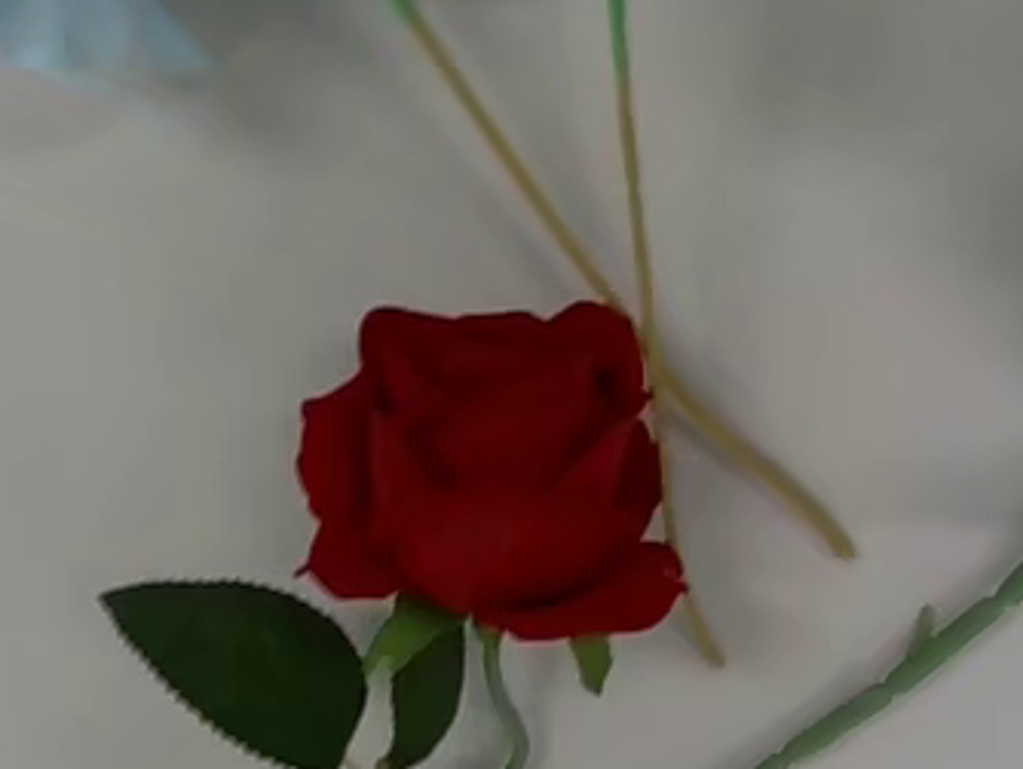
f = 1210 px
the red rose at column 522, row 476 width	8.1 cm.
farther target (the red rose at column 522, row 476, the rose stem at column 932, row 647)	The rose stem.
